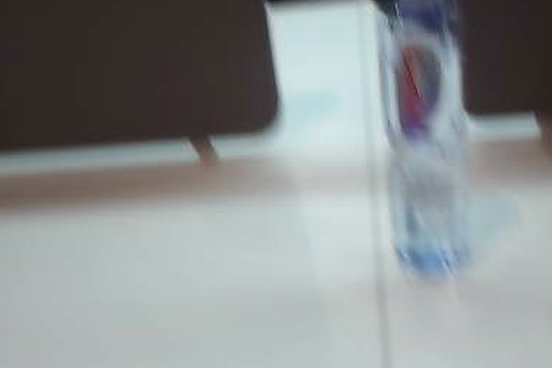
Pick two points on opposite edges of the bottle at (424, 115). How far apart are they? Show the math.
Actual size ≈ 6.0 cm
Edges: (385, 118), (464, 114)
Size in the image = sqrt((464 - 385)^2 + (118 - 114)^2) = 79 px
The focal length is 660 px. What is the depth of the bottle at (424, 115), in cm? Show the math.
Depth = focal length * actual size / size in the image = 660 * 6.0 / 79 = 50.1 cm
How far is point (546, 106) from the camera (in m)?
0.713
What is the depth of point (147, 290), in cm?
57.5
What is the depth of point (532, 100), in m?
0.712
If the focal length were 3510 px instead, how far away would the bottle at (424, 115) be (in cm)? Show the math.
Depth = focal length * actual size / size in the image = 3510 * 6.0 / 79 = 266.6 cm
